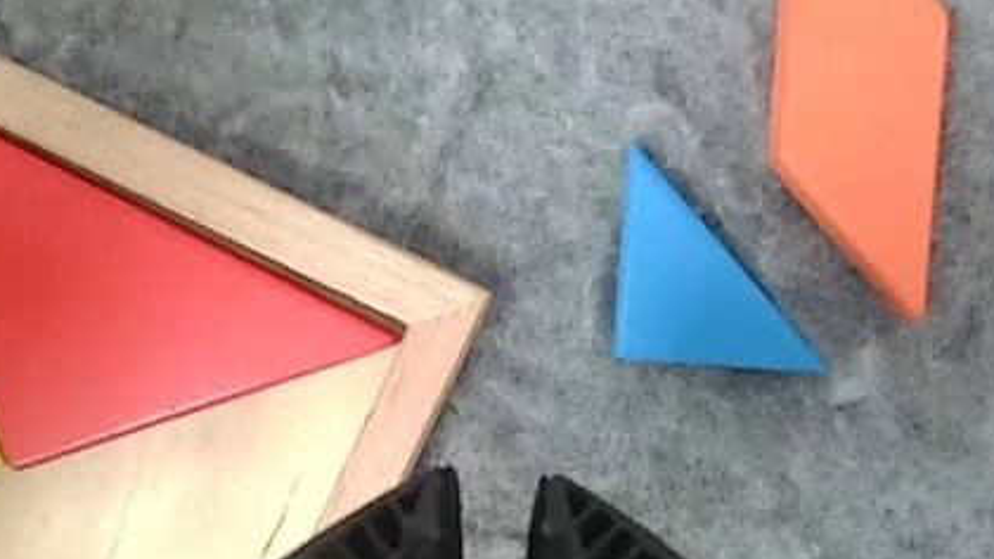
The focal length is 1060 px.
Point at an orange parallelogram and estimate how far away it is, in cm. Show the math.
Pixel: (860, 79)
Opposite edges: (775, 79), (943, 91)
Size in pixels = sqrt((943 - 775)^2 + (91 - 79)^2) = 168 px
True size: about 2.6 cm
Distance = focal length * true size / size in pixels = 1060 * 2.6 / 168 = 16.4 cm
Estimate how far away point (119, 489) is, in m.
0.18
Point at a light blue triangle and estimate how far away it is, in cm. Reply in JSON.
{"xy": [694, 294], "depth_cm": 16.9}
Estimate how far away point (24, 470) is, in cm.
18.2
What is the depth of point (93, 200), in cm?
17.1
